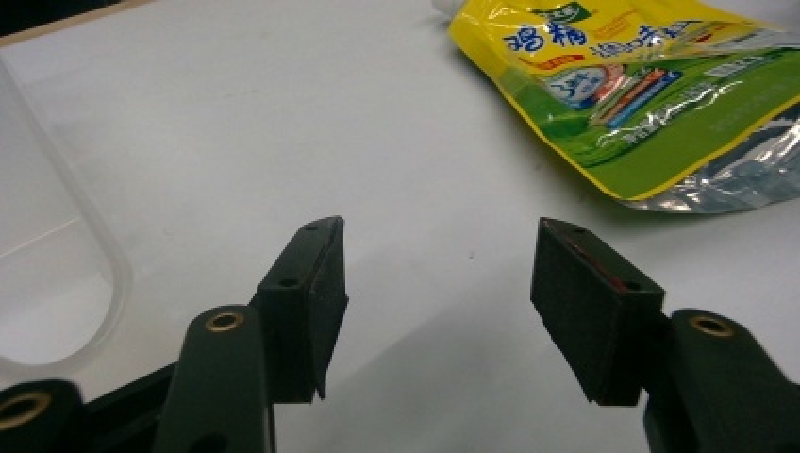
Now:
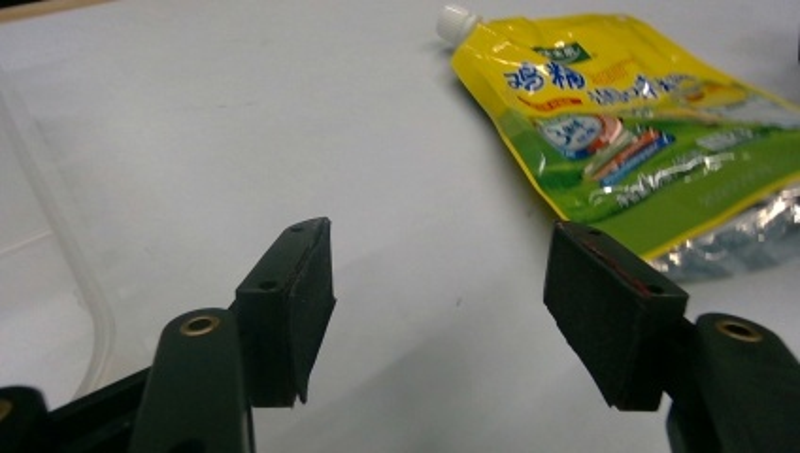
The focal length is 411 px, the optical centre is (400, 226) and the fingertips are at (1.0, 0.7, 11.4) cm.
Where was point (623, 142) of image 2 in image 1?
[628, 85]
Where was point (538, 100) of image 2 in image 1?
[539, 59]
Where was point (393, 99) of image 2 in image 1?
[394, 74]
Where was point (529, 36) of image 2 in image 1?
[526, 1]
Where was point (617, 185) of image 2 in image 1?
[625, 126]
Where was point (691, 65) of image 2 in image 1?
[698, 10]
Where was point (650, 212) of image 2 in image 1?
[660, 146]
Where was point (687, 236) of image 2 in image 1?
[701, 164]
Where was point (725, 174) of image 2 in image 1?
[736, 98]
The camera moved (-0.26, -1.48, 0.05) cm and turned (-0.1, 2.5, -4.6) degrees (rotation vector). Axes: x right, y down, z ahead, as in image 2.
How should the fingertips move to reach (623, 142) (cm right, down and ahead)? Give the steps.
Same point in image 1: (628, 85)
Lens distortion: small
With the camera's turn undone = (628, 85) rotated by (0.1, -2.5, 4.6) degrees = (615, 105)
Disparity in y = 105 - 142 = -37 px
Pixels from centre = 105 - 226 = -121 px
Depth = (focal length · move down - pixels from centre · move ahead) / disparity = (411 · (-1.48) - (-121) · 0.05) / (-37) = (-608.28 - (-6.05)) / (-37) = -602.23 / (-37) = 16.3 cm
Right of the camera = (x - centre x) · depth / focal length = (623 - 400) · 16.3 / 411 = 8.8 cm
Down from the camera = (y - centre y) · depth / focal length = (142 - 226) · 16.3 / 411 = -3.3 cm
From the fingertips = (right, down, depth) - fingertips = (8.8, -3.3, 16.3) - (1.0, 0.7, 11.4) = (7.8, -4.0, 4.9) cm
Is that point where the fingertips would close? no
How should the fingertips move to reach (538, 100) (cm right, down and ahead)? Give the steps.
Same point in image 1: (539, 59)
Lens distortion: small
With the camera's turn undone = (539, 59) rotated by (0.1, -2.5, 4.6) degrees = (532, 71)
Disparity in y = 71 - 100 = -29 px
Pixels from centre = 71 - 226 = -155 px
Depth = (focal length · move down - pixels from centre · move ahead) / disparity = (411 · (-1.48) - (-155) · 0.05) / (-29) = (-608.28 - (-7.75)) / (-29) = -600.53 / (-29) = 20.7 cm
Right of the camera = (x - centre x) · depth / focal length = (538 - 400) · 20.7 / 411 = 7.0 cm
Down from the camera = (y - centre y) · depth / focal length = (100 - 226) · 20.7 / 411 = -6.3 cm
From the fingertips = (right, down, depth) - fingertips = (7.0, -6.3, 20.7) - (1.0, 0.7, 11.4) = (6.0, -7.0, 9.3) cm
Is that point where the fingertips would close? no
